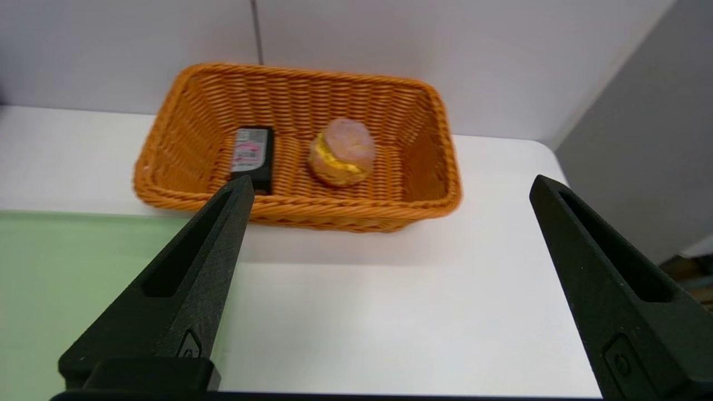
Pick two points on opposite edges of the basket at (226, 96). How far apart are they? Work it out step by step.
True size: about 29.5 cm
Edge pixels: (149, 135), (455, 161)
Apparent size = sqrt((455 - 149)^2 + (161 - 135)^2) = 307 px
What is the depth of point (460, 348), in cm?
33.8
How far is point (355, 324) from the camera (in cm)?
34.1
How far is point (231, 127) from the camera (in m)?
0.44
